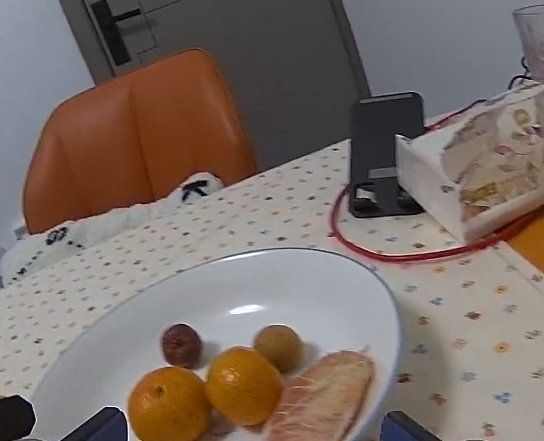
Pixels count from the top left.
(1) Compute the depth of the dark red wrinkled fruit seen at <181, 344> in camera coordinates. Measure in metres.
Solution: Close to 0.291 meters.
(2) distance camera the spot at <432, 41>
Measure in metres.
Solution: That's 1.257 meters.
(3) camera to the spot at <248, 218> distance pls
Measure in metres.
Solution: About 0.481 meters from the camera.
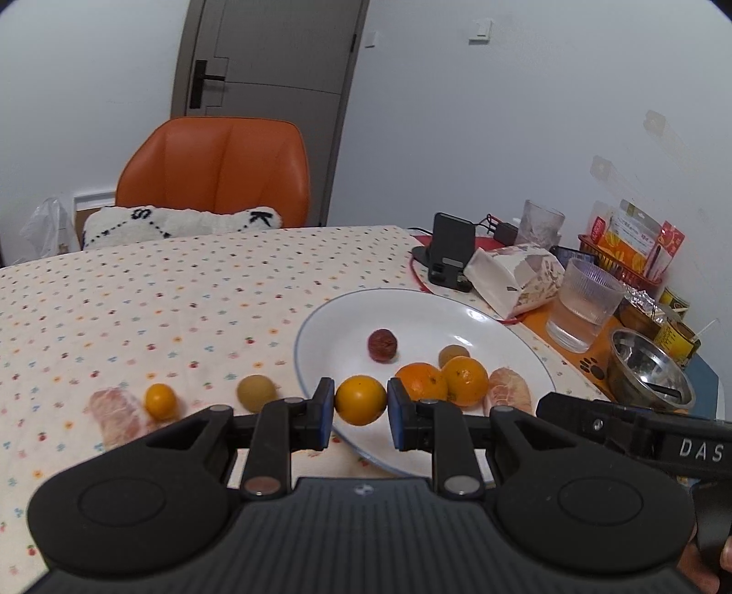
(4) Compute the depth of the small yellow-orange citrus seen at <360, 400> in camera coordinates. Measure in metres.
Solution: Close to 0.136 meters.
(5) distance camera the brownish round fruit seen at <256, 392>
Measure in metres.
Solution: That's 0.213 meters.
(6) camera to the white plate seen at <320, 329> distance pls
Measure in metres.
Solution: About 0.264 meters from the camera.
